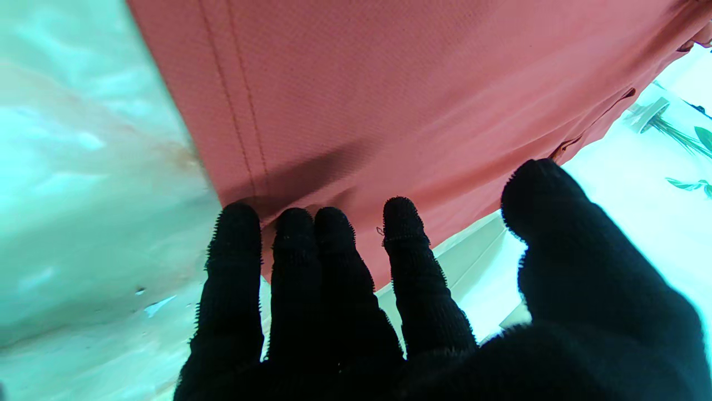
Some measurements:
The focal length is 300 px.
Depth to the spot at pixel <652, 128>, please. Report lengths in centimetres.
84.4 centimetres, roughly.
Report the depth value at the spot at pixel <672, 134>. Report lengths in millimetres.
It's about 833 millimetres away.
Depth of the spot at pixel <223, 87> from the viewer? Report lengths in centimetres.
8.6 centimetres.
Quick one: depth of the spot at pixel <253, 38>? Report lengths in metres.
0.080 metres from the camera.
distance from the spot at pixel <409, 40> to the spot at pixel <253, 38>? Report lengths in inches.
About 2.3 inches, straight-line.
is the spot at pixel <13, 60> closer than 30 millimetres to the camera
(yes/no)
no
